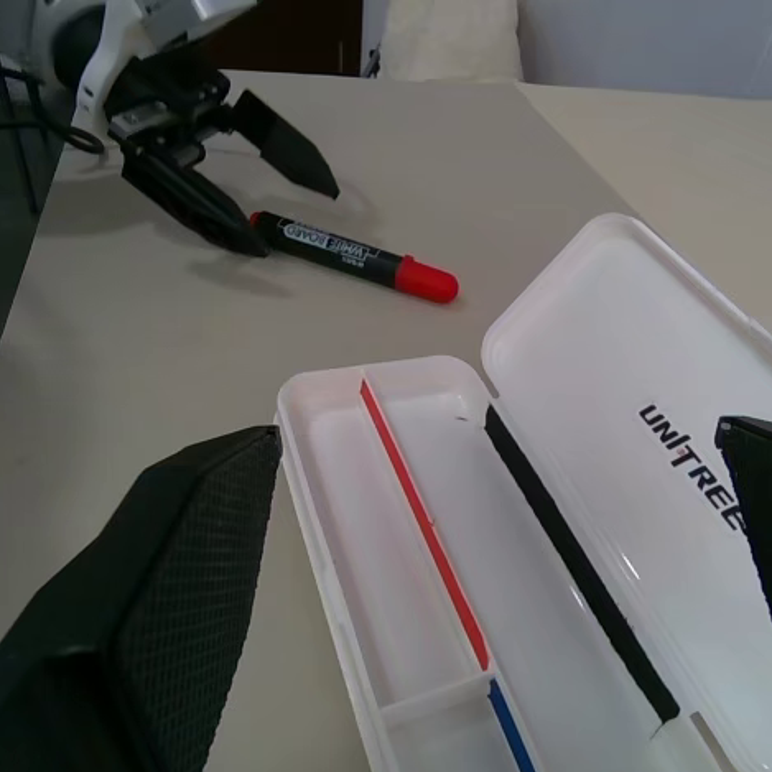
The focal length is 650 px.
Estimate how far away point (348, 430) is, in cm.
27.6
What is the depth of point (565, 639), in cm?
21.7
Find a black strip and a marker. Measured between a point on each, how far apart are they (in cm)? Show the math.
Black strip: pixel (613, 621), depth ≈ 22.5 cm
Marker: pixel (400, 272), depth ≈ 35.2 cm
Gap across the image ≈ 16.8 cm
Depth gap = 35.2 − 22.5 = 12.7 cm
Total distance = √(gap across the image² + depth gap²) = √(16.8² + 12.7²) = 21.1 cm
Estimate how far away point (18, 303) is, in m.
0.311
